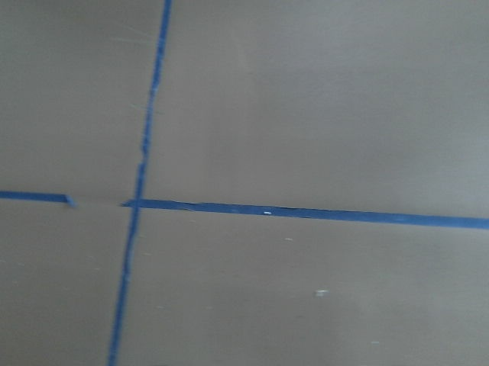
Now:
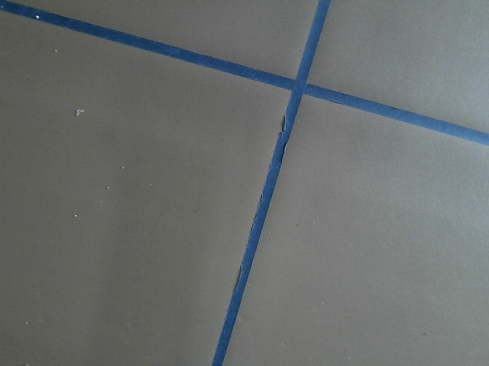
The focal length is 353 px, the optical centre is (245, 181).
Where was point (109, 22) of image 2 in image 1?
[333, 205]
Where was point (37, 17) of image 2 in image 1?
[266, 213]
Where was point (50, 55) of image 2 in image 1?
[284, 244]
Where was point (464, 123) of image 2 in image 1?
out of view
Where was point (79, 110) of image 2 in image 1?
[320, 291]
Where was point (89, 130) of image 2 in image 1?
[335, 308]
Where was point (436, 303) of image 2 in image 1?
out of view
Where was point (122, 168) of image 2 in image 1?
[377, 341]
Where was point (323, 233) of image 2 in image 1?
out of view
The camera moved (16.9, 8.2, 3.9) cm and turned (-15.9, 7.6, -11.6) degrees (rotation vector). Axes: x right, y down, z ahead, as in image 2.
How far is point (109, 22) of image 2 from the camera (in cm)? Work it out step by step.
Match in image 1: (333, 205)
Lens distortion: small
Without the rotation = (333, 205) rotated by (15.9, -7.6, 11.6) degrees = (289, 120)
Parallax in x = 289 − 109 = 180 px
Pixels from centre = 289 − 245 = 44 px
Depth = (focal length × move right − pixels from centre × move ahead) / parallax = (353 × 16.9 − 44 × 3.9) / 180 = (5965.7 − 171.6) / 180 = 5794.1 / 180 = 32.2 cm
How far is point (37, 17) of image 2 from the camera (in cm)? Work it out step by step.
Match in image 1: (266, 213)
Lens distortion: small
Without the rotation = (266, 213) rotated by (15.9, -7.6, 11.6) degrees = (222, 114)
Parallax in x = 222 − 37 = 185 px
Pixels from centre = 222 − 245 = -23 px
Depth = (focal length × move right − pixels from centre × move ahead) / parallax = (353 × 16.9 − (-23) × 3.9) / 185 = (5965.7 − (-89.7)) / 185 = 6055.4 / 185 = 32.7 cm
